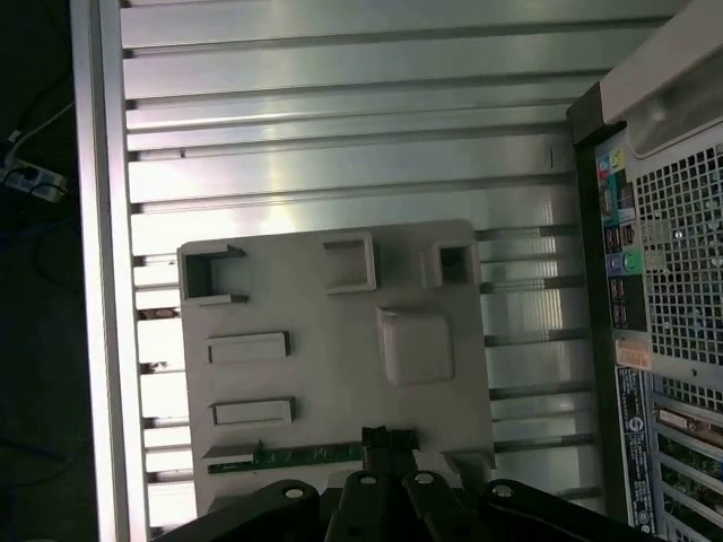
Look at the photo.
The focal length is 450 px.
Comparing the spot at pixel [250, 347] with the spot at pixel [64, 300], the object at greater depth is the spot at pixel [64, 300].
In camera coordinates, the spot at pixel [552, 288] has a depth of 33.7 centimetres.
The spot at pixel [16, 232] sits 115.1 centimetres from the camera.
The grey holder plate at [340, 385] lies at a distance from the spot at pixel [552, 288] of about 17.5 centimetres.
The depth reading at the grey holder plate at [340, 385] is 32.3 centimetres.
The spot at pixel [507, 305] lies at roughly 33.6 centimetres from the camera.
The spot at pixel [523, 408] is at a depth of 33.3 centimetres.
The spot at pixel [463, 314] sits 32.9 centimetres from the camera.
